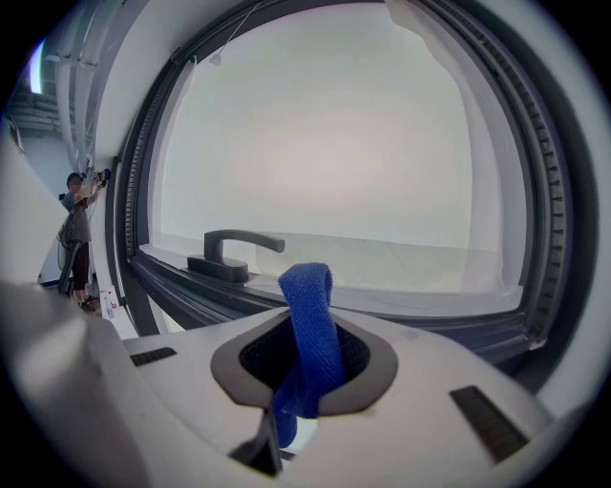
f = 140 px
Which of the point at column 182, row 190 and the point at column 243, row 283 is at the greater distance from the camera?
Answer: point at column 182, row 190
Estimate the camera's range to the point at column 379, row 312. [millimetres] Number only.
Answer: 110
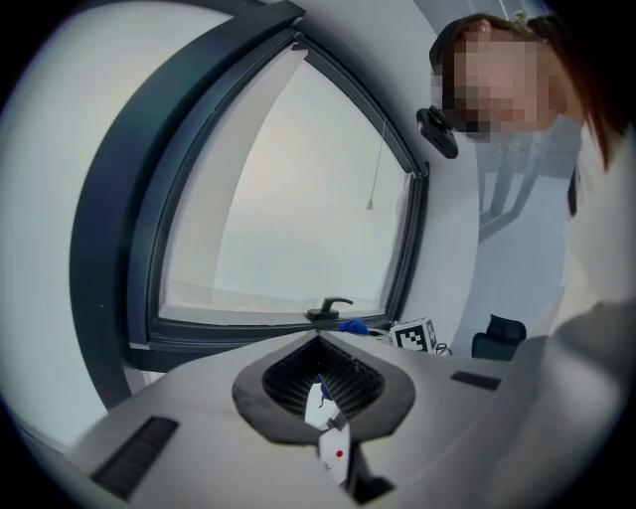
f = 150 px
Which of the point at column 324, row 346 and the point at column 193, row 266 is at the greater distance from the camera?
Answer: point at column 193, row 266
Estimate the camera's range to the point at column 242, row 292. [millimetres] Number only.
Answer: 293
